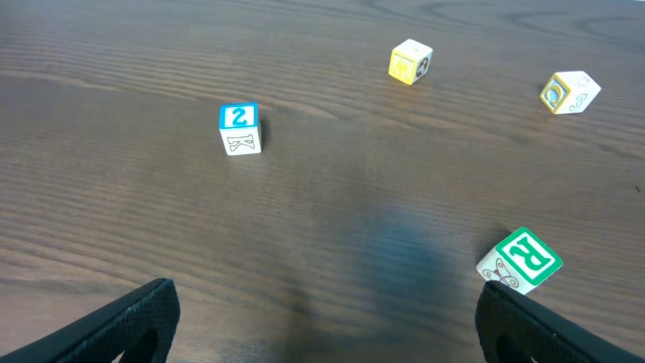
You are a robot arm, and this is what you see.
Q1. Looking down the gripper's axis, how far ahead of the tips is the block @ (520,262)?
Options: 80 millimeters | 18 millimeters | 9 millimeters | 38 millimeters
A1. 80 millimeters

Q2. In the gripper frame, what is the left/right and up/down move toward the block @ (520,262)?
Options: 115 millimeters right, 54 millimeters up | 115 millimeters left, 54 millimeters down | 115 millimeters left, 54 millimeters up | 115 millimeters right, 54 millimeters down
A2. 115 millimeters right, 54 millimeters down

